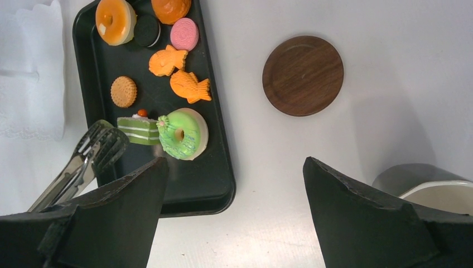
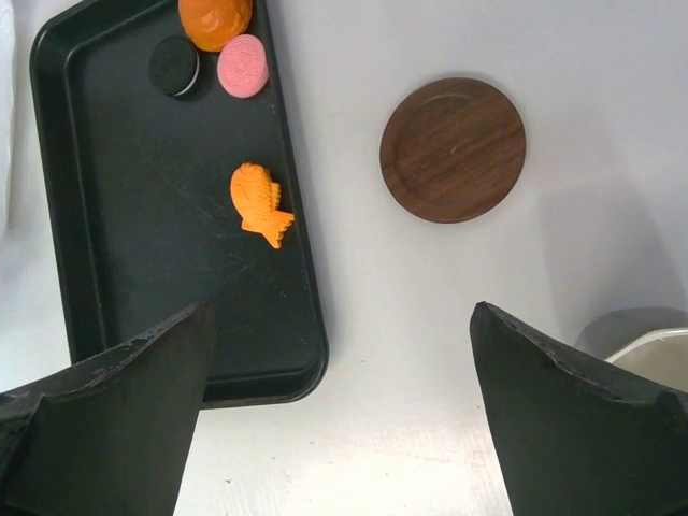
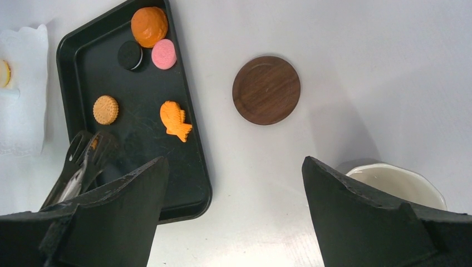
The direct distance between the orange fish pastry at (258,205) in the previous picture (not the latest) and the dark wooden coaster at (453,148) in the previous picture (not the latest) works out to 0.138 m.
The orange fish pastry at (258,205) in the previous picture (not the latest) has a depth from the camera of 0.328 m.
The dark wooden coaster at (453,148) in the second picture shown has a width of 0.089 m.
